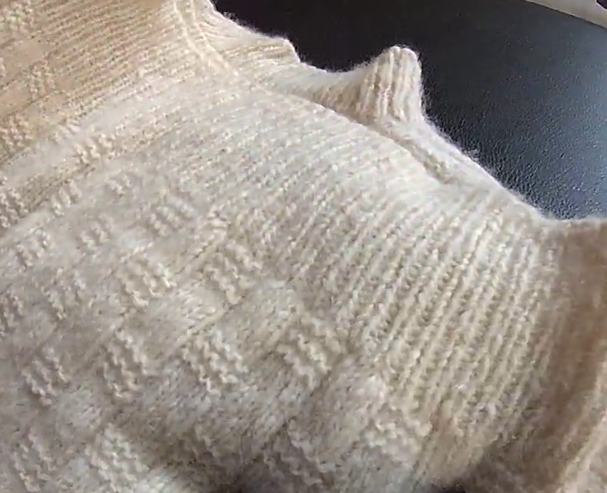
Please identify which of point (388, 191) and point (470, 454) is nearest the camera. point (470, 454)
Which is the far one, point (109, 221) or point (110, 407)? point (109, 221)
Which is at a greater distance from the camera, point (425, 87) or point (262, 434)? point (425, 87)
Taking depth into account, what's the distance between point (470, 454) and point (425, 87)? 17.9 centimetres
Can you estimate how far point (388, 191) is from point (110, 407)? 9.6 centimetres
Please report the distance between the lens and point (546, 230). 12.9 centimetres
